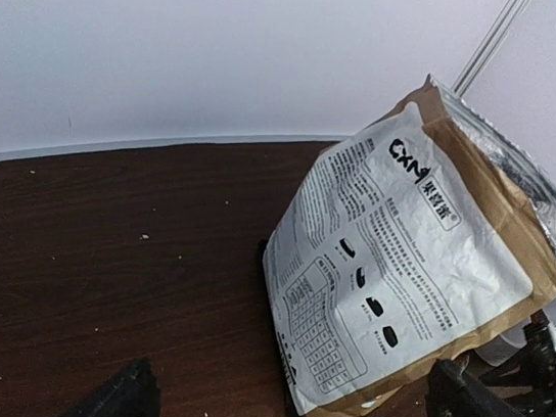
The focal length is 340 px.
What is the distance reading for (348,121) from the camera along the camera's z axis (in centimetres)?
75.0

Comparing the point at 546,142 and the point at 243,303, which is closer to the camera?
the point at 243,303

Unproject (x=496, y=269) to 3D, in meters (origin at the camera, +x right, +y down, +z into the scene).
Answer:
(0.150, 0.042, 0.201)

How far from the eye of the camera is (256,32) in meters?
0.49

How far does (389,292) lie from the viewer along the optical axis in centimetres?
24.4

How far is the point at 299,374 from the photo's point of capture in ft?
1.04

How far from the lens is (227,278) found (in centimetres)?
43.9

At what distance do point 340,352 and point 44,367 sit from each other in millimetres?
308

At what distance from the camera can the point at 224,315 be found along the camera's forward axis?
403 millimetres

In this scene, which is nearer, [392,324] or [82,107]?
[392,324]

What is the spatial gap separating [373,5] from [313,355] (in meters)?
0.57

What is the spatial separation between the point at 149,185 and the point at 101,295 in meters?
0.19

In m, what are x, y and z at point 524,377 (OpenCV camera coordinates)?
(0.304, 0.212, 0.315)

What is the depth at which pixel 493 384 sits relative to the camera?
335 mm

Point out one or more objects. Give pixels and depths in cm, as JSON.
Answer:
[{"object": "bag", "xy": [394, 266], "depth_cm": 23.8}]

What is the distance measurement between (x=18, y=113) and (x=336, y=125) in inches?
24.69

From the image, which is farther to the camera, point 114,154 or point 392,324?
point 114,154

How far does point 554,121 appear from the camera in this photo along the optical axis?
600 mm
